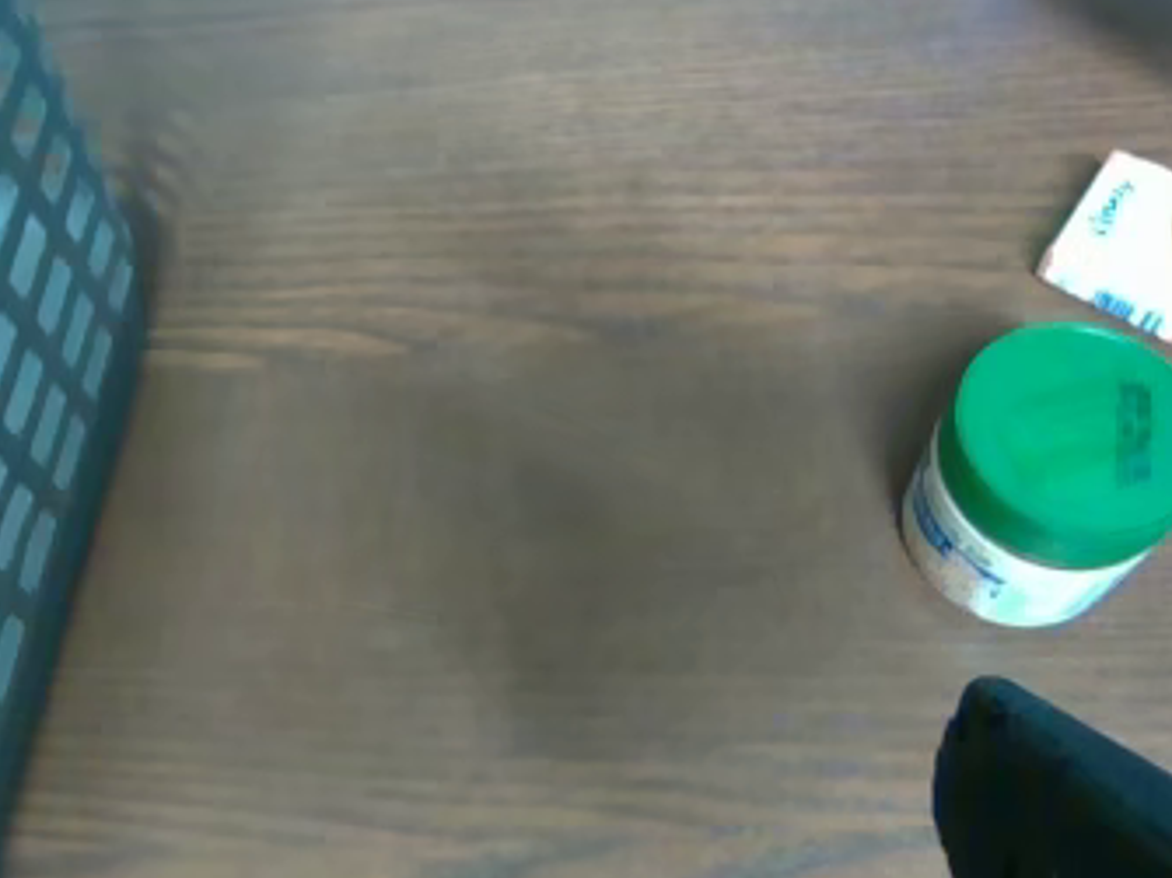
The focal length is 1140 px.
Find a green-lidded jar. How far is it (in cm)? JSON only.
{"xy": [1061, 473], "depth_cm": 30.4}
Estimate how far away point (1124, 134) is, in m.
0.45
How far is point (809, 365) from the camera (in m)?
0.42
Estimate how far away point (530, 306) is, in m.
0.45
